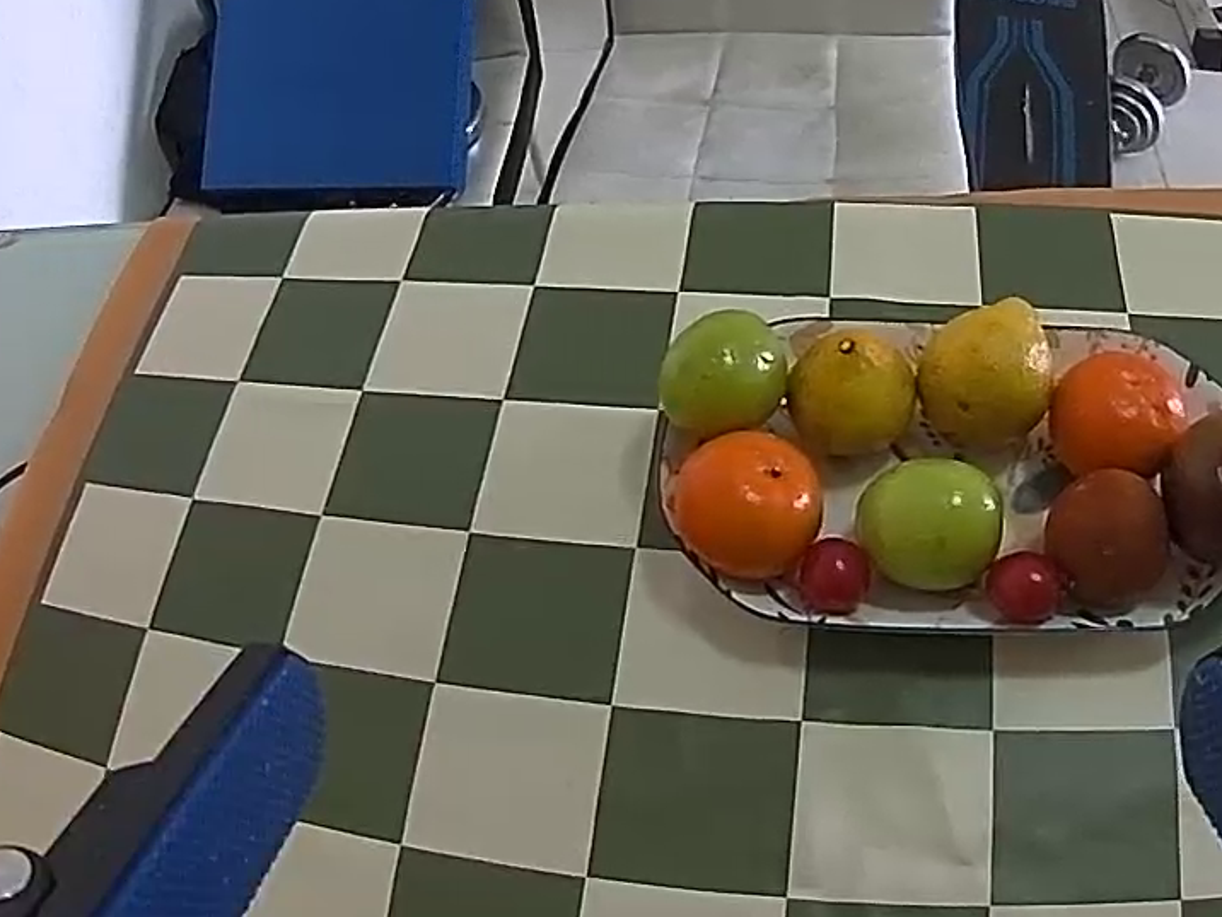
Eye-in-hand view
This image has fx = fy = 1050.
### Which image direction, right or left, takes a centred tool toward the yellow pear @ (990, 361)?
right

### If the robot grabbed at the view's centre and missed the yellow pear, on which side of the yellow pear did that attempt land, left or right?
left

